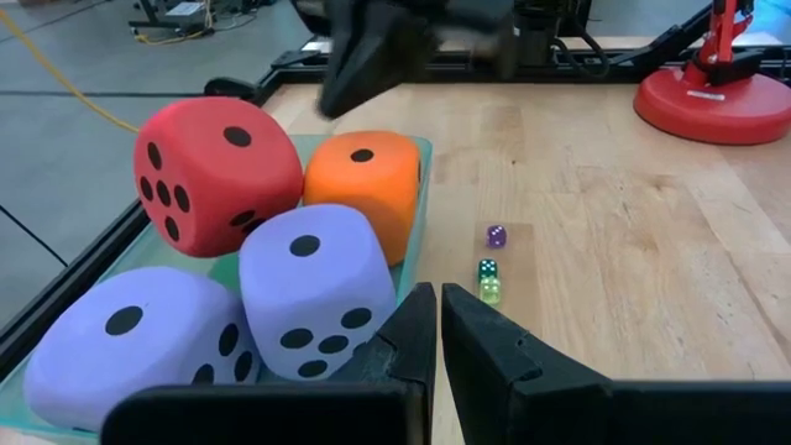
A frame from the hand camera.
By how much, and which way, is the red die at pixel (218, 173) off to the side of the gripper?
(A) 113 millimetres to the right (B) 113 millimetres to the left
B
What is the up/down distance the TCP must travel in the tool frame to align with the red die at pixel (218, 173)?
6 millimetres up.
The red die at pixel (218, 173): how far in front of the fingers, along the direction the hand points?
(A) 85 millimetres (B) 127 millimetres
B
